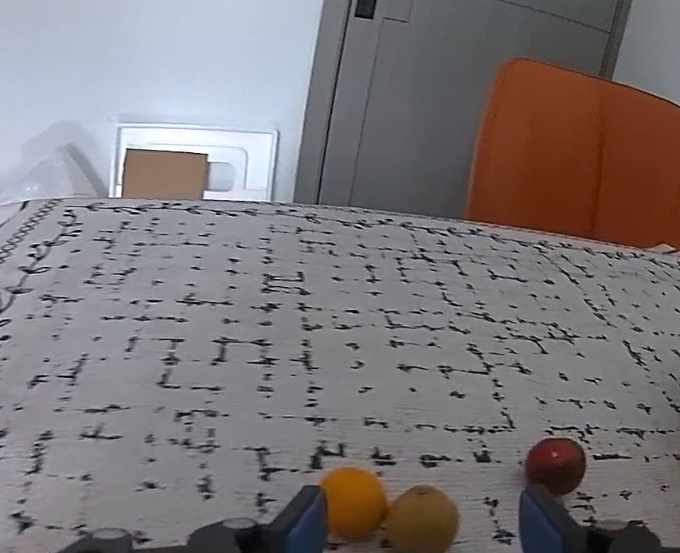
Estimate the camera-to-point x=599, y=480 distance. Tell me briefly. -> The distance from the camera to point x=599, y=480 is 22.9 centimetres.
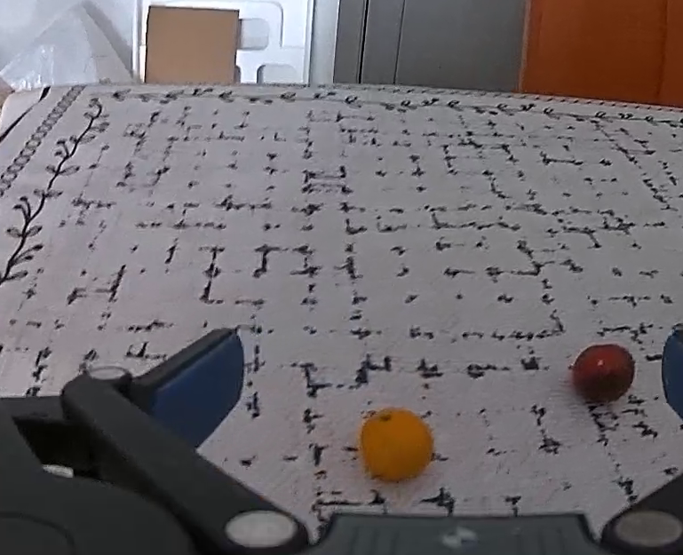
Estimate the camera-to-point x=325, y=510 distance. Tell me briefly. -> The distance from the camera to point x=325, y=510 is 21.4 centimetres.
